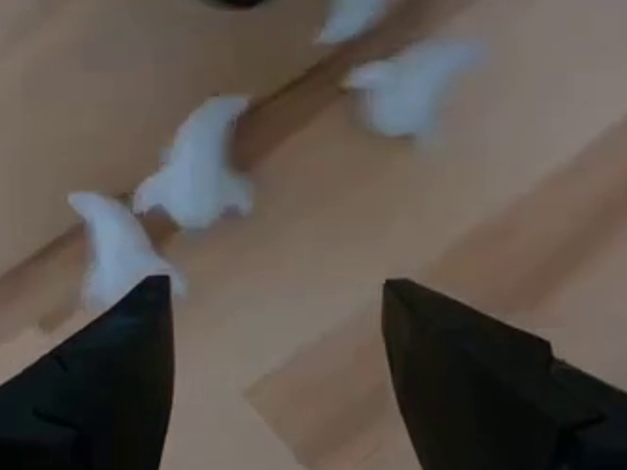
Q1. Give the distance from the end effector fingertips to the white ghost at (193,187). Reply in plain English.
A1. Around 4.4 centimetres to the white ghost at (193,187).

